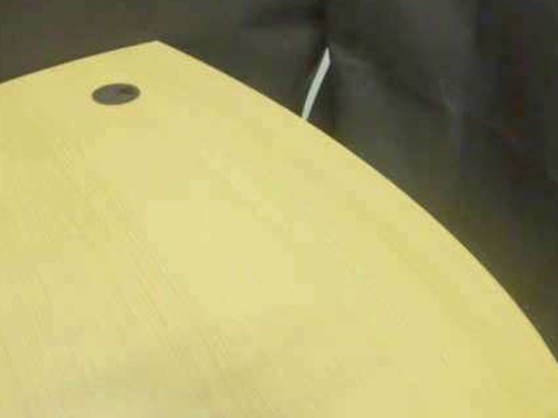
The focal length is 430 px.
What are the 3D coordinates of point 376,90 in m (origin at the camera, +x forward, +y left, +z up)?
(0.654, -0.177, 0.211)

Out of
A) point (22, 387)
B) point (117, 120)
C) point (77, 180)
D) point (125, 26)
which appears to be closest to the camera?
point (22, 387)

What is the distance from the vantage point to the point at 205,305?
0.848 feet

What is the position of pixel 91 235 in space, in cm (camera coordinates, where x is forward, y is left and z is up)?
(28.4, 13.6, -2.1)

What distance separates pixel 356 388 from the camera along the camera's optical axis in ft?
0.774

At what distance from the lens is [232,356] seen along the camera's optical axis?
0.235 m

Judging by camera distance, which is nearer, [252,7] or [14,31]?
[14,31]

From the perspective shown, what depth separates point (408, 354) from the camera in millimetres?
261

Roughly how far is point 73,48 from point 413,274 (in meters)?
0.530

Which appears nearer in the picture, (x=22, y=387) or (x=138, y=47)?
(x=22, y=387)

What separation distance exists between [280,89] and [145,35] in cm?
27.1

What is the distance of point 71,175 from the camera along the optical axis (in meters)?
0.333

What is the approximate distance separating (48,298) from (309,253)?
0.188 meters

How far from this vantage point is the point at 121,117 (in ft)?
1.357

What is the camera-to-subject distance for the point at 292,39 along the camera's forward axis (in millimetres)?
685

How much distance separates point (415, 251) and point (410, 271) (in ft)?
0.079

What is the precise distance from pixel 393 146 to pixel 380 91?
9.8 centimetres

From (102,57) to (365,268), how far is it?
1.583ft

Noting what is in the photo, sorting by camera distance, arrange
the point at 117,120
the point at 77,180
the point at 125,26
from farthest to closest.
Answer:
the point at 125,26 → the point at 117,120 → the point at 77,180

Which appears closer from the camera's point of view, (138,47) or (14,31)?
(14,31)

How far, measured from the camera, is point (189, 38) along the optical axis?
0.608m

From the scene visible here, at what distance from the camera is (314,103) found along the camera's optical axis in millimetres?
766

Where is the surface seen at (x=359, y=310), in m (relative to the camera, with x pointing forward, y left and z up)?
(0.279, -0.059, -0.073)
